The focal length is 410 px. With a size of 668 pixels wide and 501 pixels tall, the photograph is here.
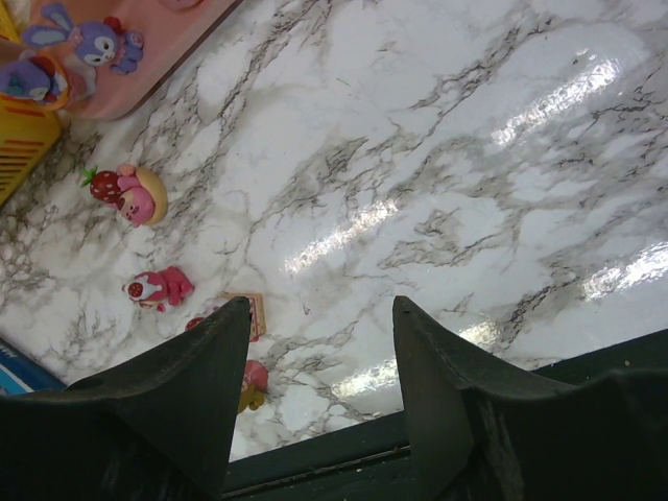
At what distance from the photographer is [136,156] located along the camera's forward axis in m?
0.427

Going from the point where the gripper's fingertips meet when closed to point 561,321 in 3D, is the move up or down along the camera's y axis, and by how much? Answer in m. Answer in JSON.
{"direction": "down", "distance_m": 0.028}

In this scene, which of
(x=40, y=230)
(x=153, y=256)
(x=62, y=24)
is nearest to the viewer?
(x=62, y=24)

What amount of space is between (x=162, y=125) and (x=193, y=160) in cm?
5.3

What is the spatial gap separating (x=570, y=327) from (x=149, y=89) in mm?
409

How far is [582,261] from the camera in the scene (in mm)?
266

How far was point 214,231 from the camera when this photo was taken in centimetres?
39.5

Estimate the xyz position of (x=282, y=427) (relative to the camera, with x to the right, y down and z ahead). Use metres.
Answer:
(-0.053, 0.168, 0.393)

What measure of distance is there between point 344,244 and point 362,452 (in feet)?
0.611

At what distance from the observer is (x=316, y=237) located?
34.9 centimetres

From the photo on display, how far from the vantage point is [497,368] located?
8.1 centimetres

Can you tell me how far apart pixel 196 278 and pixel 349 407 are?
0.642ft

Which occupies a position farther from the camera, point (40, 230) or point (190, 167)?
point (40, 230)

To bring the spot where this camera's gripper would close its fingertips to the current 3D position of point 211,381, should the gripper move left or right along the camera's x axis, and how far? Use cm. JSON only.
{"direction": "left", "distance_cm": 2.5}

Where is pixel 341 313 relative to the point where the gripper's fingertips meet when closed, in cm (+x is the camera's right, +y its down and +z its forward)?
(1.0, 3.2, 19.9)

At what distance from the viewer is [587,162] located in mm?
258

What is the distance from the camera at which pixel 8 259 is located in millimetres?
557

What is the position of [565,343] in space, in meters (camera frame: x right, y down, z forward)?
(0.156, 0.062, 0.278)

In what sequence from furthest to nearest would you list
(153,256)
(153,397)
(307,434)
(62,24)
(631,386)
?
(153,256)
(307,434)
(62,24)
(153,397)
(631,386)

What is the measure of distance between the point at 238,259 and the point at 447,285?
19.4cm

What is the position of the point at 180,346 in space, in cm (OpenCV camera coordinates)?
(-3.7, 2.2, 9.7)

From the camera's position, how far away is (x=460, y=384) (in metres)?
0.072

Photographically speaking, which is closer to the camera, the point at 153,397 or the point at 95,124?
the point at 153,397

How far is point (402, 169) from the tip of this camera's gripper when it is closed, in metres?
0.189

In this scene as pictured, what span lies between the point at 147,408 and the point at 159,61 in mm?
373

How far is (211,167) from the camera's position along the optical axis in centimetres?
38.6

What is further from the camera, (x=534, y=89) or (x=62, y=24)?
(x=62, y=24)
